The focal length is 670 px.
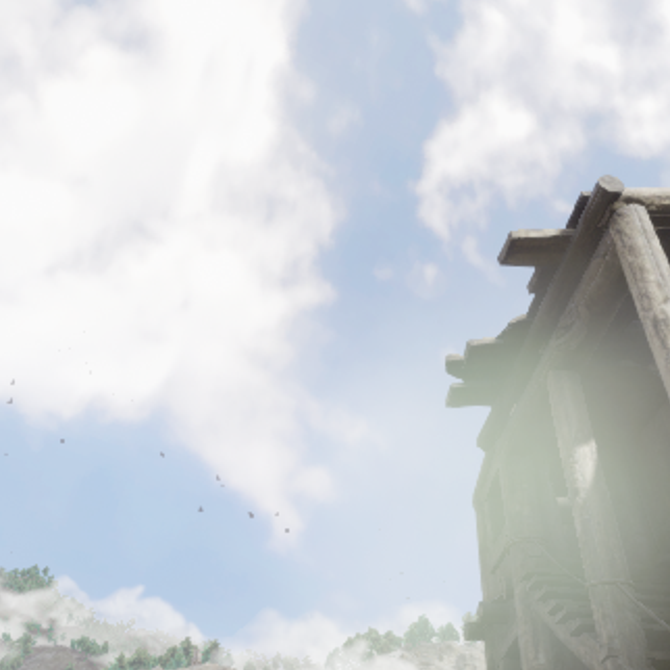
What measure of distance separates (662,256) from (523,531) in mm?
4545

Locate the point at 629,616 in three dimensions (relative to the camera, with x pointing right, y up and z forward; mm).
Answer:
(2943, -2849, 6528)

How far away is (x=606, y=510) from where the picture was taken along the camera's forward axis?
7.42 meters

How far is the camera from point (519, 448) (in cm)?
1035

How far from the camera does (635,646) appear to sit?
6319 mm

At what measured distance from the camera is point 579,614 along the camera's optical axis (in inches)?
292

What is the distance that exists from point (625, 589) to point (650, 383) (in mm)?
4191

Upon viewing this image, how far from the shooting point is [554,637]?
338 inches

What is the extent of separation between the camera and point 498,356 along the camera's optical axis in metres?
9.91

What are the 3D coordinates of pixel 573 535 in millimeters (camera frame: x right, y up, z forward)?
(4390, -3760, 12136)

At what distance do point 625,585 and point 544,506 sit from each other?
3257mm

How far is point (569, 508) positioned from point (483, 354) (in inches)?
185

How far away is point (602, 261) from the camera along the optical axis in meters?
7.80

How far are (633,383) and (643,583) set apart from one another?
2.91 meters

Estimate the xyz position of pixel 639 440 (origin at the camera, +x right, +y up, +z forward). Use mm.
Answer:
(4941, -1760, 10835)

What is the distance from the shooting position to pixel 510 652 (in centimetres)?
978

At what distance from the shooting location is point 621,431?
36.3 feet
